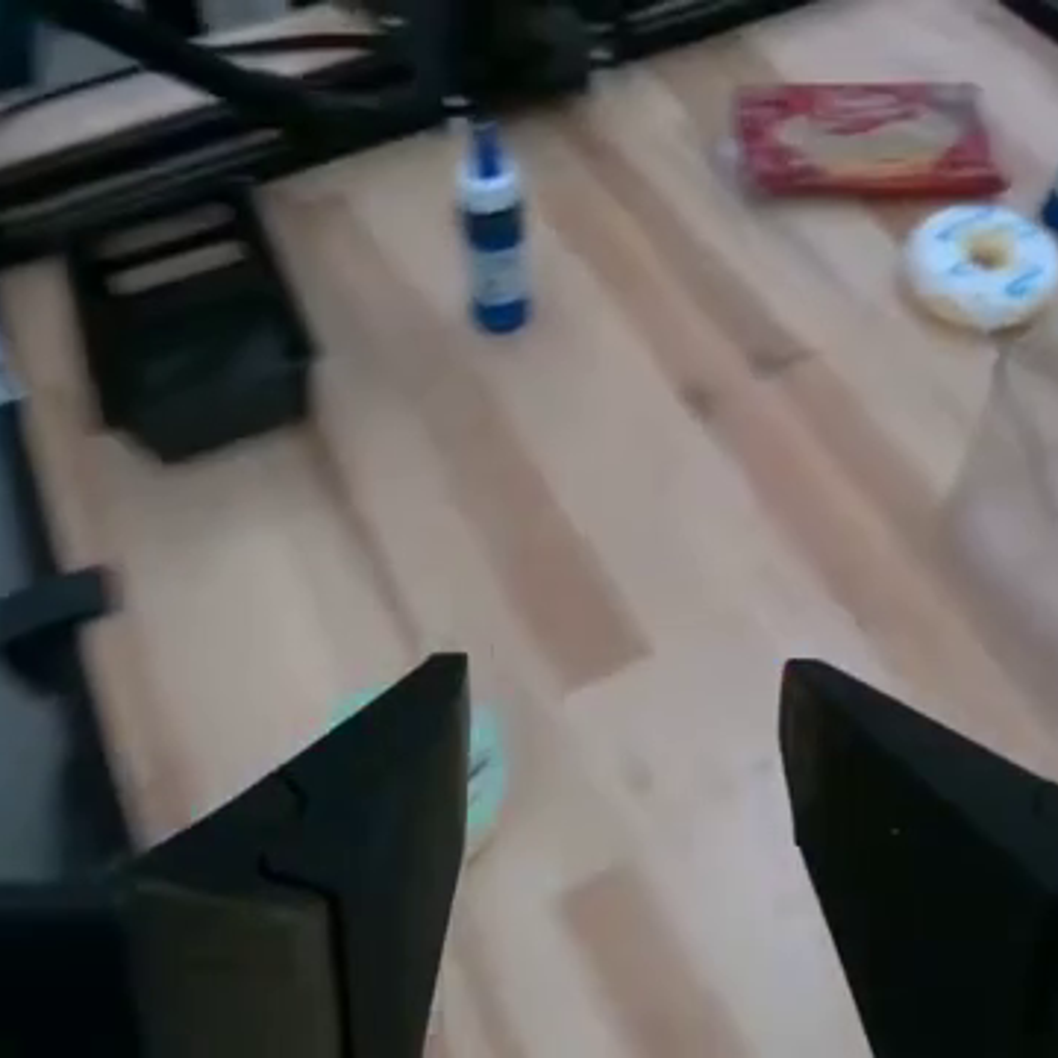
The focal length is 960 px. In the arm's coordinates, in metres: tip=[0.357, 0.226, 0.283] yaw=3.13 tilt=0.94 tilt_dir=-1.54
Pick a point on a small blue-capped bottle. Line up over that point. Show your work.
Small blue-capped bottle: at (489, 174)
Where the gripper would land: (619, 1016)
Offset right in the picture ≈ -0.048 m
Offset up in the picture ≈ 0.365 m
Picture right, in the arm's axes = (cos(yaw), sin(yaw)) = (cos(3.13), sin(3.13)) = (-1.000, 0.012)
Picture up, in the arm's axes = (-sin(yaw), cos(yaw)) = (-0.012, -1.000)
Move = offset right × picture right + offset up × picture up = -0.048 × (-1.000, 0.012) + 0.365 × (-0.012, -1.000) = (0.044, -0.366) m
New position = tip + move = (0.357, 0.226) + (0.044, -0.366) = (0.401, -0.140) m
Length of the move = √(0.044² + (-0.366)²) = 0.369 m
Lined up before moving (within 0.02 m)? 0.369 ≥ 0.02, so no
